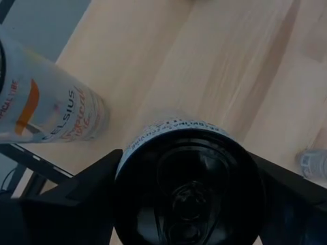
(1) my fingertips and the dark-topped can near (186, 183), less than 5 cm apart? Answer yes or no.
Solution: yes
